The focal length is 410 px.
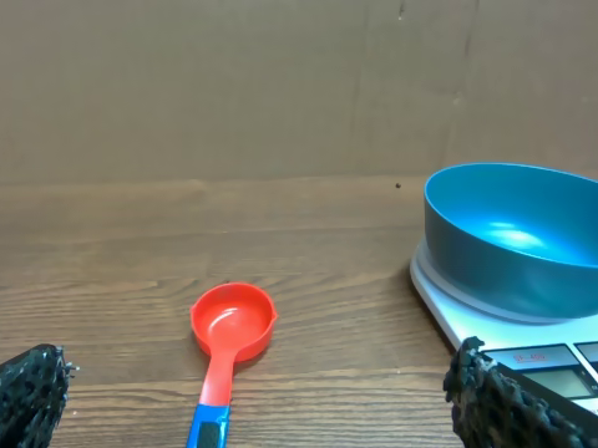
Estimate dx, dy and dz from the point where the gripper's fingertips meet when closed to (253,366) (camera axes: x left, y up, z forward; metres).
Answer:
(0.025, -0.074, 0.210)

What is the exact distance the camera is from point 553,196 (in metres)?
0.389

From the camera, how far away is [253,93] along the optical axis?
1.829ft

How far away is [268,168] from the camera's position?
614 millimetres

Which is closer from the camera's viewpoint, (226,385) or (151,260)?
(226,385)

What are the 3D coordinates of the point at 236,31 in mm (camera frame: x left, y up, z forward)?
(82, 249, 516)

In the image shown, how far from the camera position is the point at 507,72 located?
23.35 inches

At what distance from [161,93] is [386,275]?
38.1cm

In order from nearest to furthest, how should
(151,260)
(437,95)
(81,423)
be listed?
(81,423) < (151,260) < (437,95)

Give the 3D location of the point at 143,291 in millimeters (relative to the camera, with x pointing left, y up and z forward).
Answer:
(148, -65, 374)

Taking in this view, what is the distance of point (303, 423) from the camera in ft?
0.876

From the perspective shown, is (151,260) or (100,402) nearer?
(100,402)

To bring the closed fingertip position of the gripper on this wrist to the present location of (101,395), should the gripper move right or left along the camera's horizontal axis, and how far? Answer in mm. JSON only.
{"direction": "left", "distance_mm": 131}

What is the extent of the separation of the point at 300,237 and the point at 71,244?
26.3 cm

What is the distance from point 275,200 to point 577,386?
371mm

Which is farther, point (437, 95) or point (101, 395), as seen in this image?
point (437, 95)

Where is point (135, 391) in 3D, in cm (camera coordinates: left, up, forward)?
(11.8, -12.0, 28.0)

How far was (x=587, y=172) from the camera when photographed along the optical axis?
2.195ft

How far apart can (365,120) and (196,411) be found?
18.43 inches

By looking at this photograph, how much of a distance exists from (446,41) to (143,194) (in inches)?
18.25

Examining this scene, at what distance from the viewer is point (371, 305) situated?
0.374 meters

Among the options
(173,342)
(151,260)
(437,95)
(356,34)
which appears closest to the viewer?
(173,342)

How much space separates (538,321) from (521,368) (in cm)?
4.0

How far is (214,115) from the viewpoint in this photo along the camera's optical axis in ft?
1.852

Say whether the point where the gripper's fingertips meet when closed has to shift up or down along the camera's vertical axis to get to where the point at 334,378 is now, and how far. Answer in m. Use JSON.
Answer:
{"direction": "down", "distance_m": 0.080}

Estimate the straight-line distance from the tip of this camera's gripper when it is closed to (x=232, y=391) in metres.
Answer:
0.212

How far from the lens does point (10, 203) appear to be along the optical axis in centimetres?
51.9
